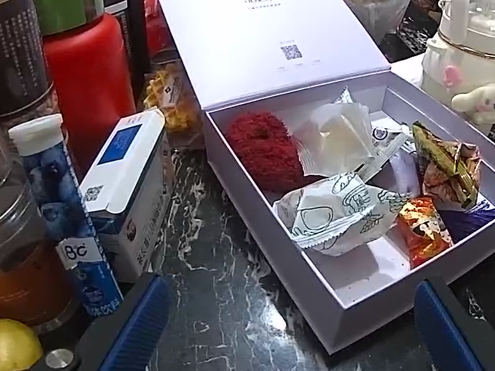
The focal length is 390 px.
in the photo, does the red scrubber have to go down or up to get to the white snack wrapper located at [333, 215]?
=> Down.
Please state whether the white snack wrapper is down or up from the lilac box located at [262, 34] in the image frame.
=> Down.
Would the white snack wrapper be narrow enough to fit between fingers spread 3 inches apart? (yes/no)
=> Yes.
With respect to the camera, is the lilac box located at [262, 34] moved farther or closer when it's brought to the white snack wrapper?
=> Closer.
